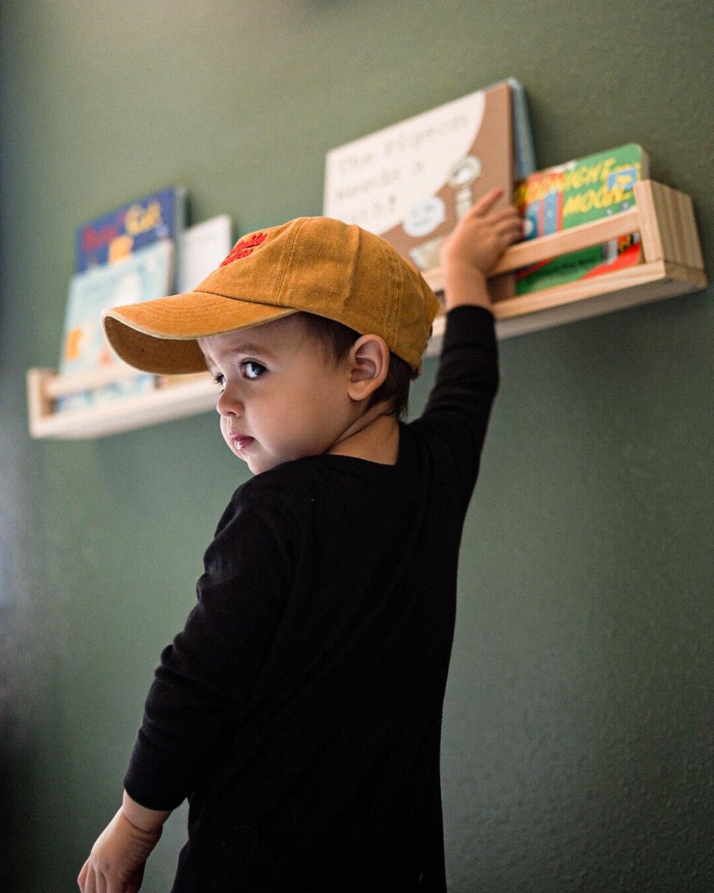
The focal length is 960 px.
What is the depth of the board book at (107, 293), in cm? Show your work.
Edge pixels: (171, 241), (58, 411)
Actual size ≈ 40.6 cm
Size in pixels = sqrt((171 - 58)^2 + (411 - 241)^2) = 204 px
Distance from the camera = focal length * actual size / size in pixels = 960 * 40.6 / 204 = 191.1 cm
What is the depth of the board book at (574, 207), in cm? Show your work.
Edge pixels: (639, 146), (517, 294)
Actual size ≈ 24.9 cm
Size in pixels = sqrt((639 - 517)^2 + (294 - 146)^2) = 192 px
Distance from the camera = focal length * actual size / size in pixels = 960 * 24.9 / 192 = 124.5 cm
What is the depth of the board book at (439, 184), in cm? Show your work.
Edge pixels: (323, 211), (530, 127)
Actual size ≈ 33.0 cm
Size in pixels = sqrt((530 - 323)^2 + (211 - 127)^2) = 223 px
Distance from the camera = focal length * actual size / size in pixels = 960 * 33.0 / 223 = 142.1 cm
